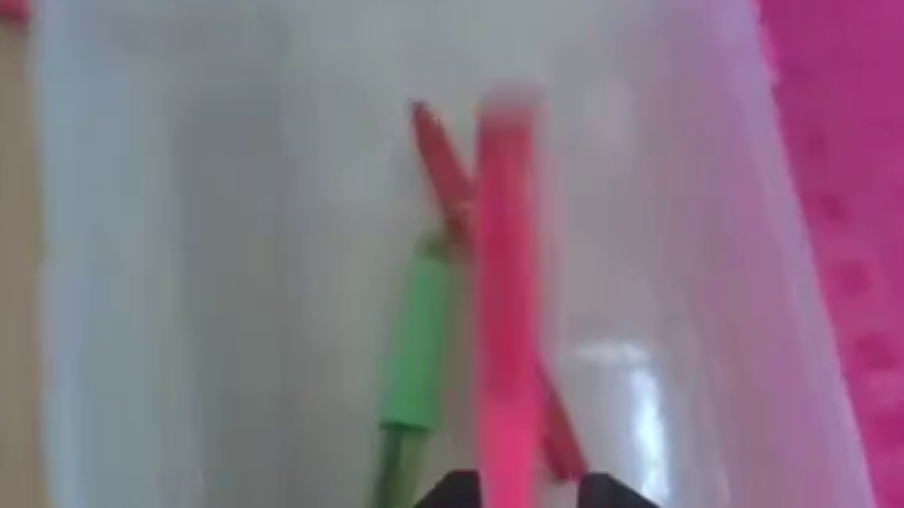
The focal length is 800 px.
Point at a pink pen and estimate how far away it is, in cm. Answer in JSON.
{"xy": [504, 194], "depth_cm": 17.0}
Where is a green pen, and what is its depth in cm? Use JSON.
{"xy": [416, 362], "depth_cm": 16.1}
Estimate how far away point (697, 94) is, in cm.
16.1
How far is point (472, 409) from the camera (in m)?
0.164
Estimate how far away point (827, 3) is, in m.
0.188
